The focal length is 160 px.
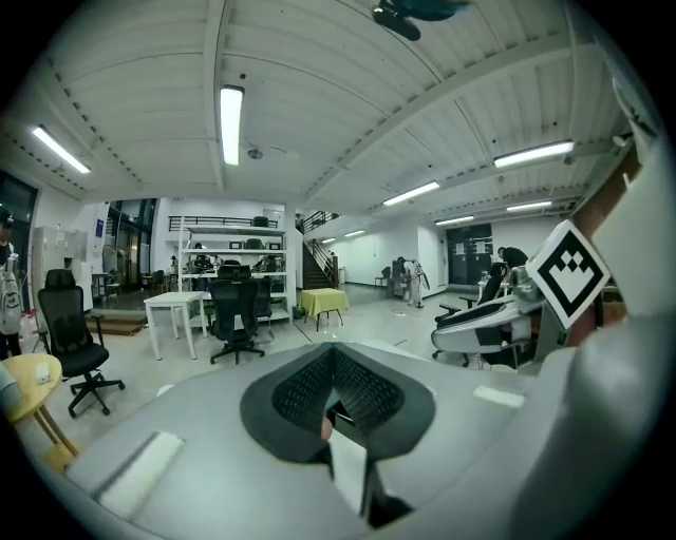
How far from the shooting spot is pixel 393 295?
5263mm

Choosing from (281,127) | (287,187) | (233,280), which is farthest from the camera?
(287,187)

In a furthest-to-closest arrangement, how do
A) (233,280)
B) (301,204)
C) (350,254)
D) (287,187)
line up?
(350,254) → (301,204) → (287,187) → (233,280)

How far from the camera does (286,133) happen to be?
1.730 meters

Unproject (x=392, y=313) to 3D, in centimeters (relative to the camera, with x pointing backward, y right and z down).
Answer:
(-355.7, 140.2, 111.2)

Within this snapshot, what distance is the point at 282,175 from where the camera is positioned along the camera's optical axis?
2789 mm

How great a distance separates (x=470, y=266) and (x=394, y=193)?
4474mm

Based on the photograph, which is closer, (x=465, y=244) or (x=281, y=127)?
(x=281, y=127)

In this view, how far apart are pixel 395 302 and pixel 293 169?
174.40 inches

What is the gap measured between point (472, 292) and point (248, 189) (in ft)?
26.010

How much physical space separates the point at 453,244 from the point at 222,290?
7.400m

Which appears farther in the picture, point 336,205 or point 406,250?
point 406,250

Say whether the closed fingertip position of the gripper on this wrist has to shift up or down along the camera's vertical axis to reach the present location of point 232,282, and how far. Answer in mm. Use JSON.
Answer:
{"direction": "down", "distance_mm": 93}

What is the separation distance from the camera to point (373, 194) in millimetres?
3724

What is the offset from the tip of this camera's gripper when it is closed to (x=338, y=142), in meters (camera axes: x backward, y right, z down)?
(-1.875, 0.070, -1.884)

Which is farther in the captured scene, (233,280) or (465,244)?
(465,244)

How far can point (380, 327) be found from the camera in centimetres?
278.2

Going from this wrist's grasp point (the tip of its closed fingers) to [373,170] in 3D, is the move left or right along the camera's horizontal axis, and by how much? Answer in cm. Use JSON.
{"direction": "right", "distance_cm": 74.9}

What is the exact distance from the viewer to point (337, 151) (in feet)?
7.141

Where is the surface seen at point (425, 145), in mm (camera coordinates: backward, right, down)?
(-1837, 1378, -1838)

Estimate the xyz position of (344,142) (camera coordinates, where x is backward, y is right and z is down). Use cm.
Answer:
(-198.7, 17.1, -183.5)

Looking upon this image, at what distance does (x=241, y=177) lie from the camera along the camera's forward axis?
2657 mm

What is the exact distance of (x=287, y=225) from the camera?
11.742ft

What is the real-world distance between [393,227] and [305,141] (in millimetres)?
4242

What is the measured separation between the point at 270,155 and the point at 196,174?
1.591 metres

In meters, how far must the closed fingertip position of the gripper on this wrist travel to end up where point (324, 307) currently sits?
2.649

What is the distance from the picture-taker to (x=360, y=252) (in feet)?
21.154
